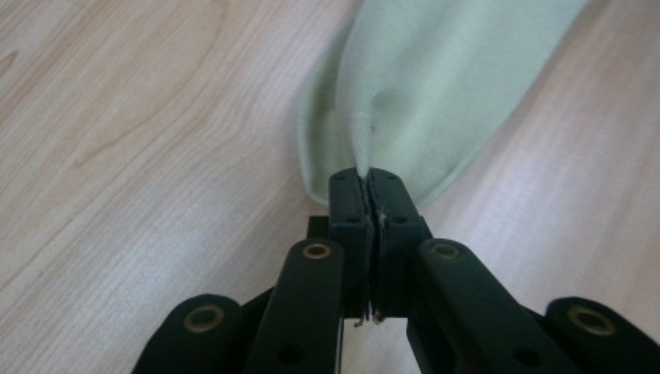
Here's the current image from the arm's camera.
- What's the camera's distance to the point at (484, 95)?
- 0.142 m.
- camera distance: the point at (67, 64) less than the point at (377, 170)? True or false?
- False.
- Give me the range from the camera to the point at (101, 92).
- 0.149 m.
- Tell me how far into the scene the point at (89, 328) sits, measured from the camera.
- 0.128 m.
- How far does the point at (67, 268) lie from the point of view of this shot?
- 0.133 m.
- From the viewpoint of this shot, is the point at (128, 318) under 0.3 m away? True or false?
- True.
- What distance separates the point at (484, 95) from the point at (89, 328)?
- 0.183 m.
- What is the direct line distance between the point at (67, 64) and the point at (101, 92)?
- 0.022 m.
